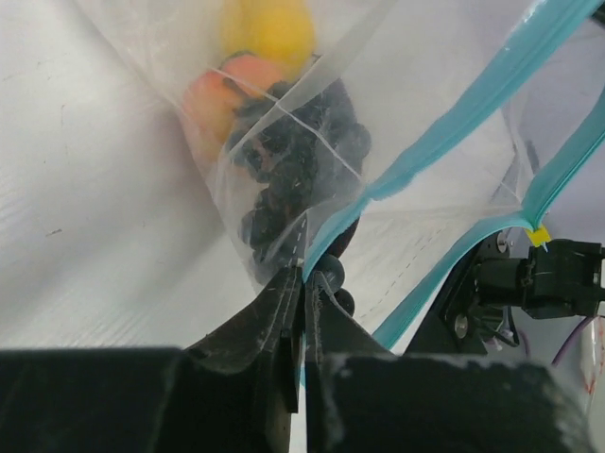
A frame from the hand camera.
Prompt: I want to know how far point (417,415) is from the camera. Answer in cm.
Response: 3.0 centimetres

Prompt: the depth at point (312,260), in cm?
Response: 14.4 centimetres

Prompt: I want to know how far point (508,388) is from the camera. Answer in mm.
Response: 30 millimetres

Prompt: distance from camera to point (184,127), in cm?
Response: 28.5 centimetres

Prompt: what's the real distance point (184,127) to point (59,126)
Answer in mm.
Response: 75 millimetres

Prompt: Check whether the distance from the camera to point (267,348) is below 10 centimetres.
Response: yes

